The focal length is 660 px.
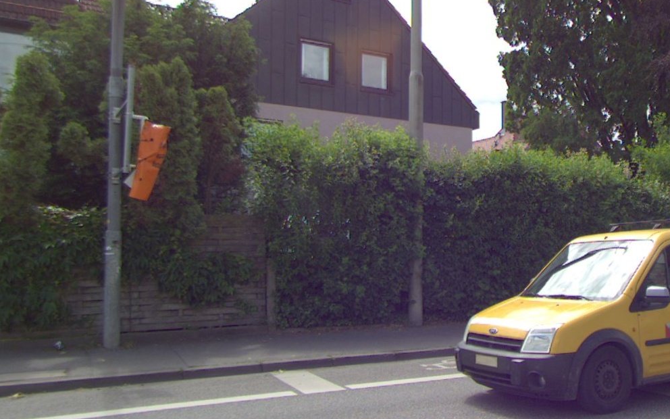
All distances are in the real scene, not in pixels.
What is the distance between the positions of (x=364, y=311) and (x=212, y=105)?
4344 mm

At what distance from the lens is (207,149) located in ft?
39.4

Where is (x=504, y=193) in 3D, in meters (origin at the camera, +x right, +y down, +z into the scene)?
(3.39, -0.32, 12.97)

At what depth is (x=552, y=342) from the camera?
6178 mm

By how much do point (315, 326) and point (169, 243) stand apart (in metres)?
2.72

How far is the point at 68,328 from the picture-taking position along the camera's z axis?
35.5ft

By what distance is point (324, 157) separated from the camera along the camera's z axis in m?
11.7

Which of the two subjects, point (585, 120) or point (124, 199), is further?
point (585, 120)

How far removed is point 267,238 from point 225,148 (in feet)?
6.32

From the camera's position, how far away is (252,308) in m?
11.7

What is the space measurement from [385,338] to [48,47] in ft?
26.6

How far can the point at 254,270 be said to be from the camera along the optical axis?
11.8 metres

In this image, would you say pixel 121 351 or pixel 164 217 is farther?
pixel 164 217

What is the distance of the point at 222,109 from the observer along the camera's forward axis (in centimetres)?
1183

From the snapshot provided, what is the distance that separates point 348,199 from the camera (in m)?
11.9

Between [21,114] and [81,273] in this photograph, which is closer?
[21,114]

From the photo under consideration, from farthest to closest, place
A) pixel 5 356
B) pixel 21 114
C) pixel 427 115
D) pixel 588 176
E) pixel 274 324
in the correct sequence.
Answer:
1. pixel 427 115
2. pixel 588 176
3. pixel 274 324
4. pixel 21 114
5. pixel 5 356

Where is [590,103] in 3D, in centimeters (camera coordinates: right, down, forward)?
(1336, -536, 3349)

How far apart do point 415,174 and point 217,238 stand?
3682 mm

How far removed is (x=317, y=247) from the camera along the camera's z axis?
1156 cm

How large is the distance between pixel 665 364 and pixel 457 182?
683 cm

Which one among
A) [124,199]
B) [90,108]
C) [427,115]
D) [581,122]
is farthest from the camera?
[581,122]

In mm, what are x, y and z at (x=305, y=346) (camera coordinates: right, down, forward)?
(-407, 1912, 9771)
